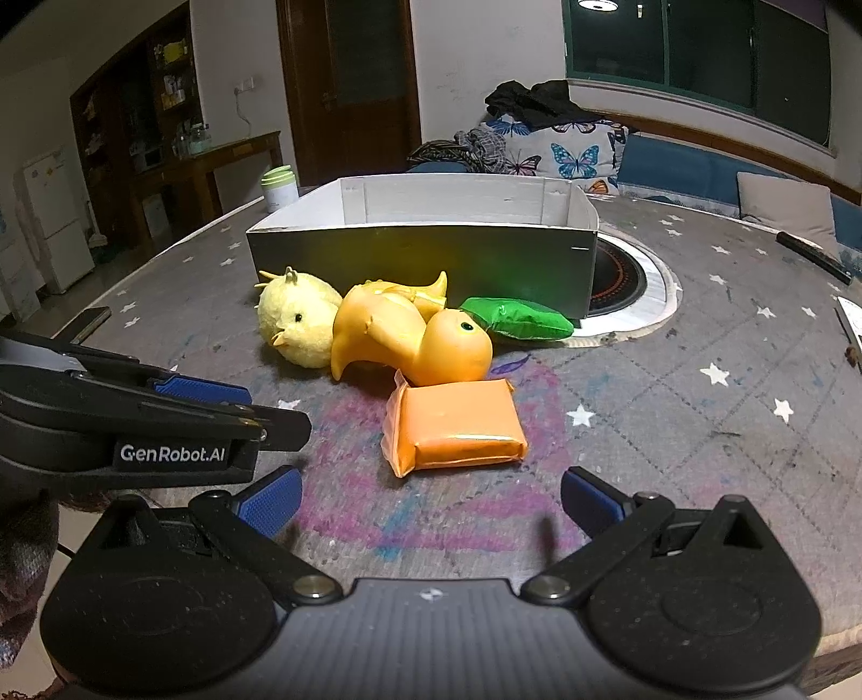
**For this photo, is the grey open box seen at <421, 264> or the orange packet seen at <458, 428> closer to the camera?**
the orange packet

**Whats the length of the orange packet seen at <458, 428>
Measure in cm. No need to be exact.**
roughly 7 cm

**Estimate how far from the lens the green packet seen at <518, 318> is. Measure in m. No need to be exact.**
roughly 0.24 m

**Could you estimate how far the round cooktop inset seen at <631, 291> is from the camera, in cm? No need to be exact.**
roughly 33 cm

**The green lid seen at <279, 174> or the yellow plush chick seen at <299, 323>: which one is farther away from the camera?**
the green lid

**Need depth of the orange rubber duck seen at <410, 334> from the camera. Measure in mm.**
roughly 213 mm

